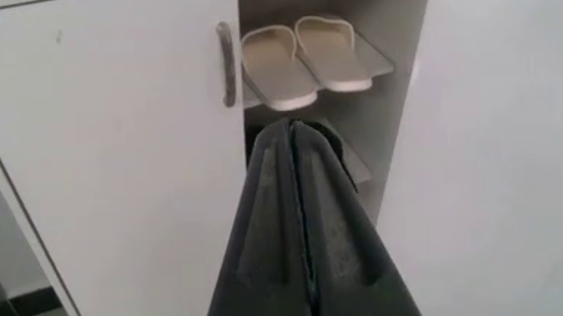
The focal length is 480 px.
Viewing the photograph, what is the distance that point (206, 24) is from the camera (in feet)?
1.561

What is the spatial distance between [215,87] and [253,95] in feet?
0.416

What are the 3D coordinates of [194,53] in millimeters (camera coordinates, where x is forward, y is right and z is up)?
(492, -90, 108)

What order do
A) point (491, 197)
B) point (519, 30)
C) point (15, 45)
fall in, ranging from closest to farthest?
point (15, 45)
point (519, 30)
point (491, 197)

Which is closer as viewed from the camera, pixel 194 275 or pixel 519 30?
pixel 519 30

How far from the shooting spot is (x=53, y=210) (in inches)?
21.41

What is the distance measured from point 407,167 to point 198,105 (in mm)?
361

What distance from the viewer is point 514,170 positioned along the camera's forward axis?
24.22 inches

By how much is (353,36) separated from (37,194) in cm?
48.9

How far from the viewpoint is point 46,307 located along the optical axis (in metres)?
1.034

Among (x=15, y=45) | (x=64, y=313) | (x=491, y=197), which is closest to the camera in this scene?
(x=15, y=45)

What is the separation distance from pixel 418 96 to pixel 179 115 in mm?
332

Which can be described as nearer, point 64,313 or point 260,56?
point 260,56

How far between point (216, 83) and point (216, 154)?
10.2 cm

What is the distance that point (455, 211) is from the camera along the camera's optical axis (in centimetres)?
72.6

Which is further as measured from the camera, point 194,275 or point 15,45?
point 194,275

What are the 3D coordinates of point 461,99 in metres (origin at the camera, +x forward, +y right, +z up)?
(0.629, 0.231, 0.075)

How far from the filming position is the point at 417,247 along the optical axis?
2.683 feet

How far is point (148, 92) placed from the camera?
0.497 metres

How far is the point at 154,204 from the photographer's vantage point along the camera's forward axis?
60.1 cm

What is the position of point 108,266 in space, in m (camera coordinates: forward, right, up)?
(0.641, -0.236, -0.149)

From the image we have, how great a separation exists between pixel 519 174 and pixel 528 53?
0.158 metres

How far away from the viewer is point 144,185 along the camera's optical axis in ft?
1.881
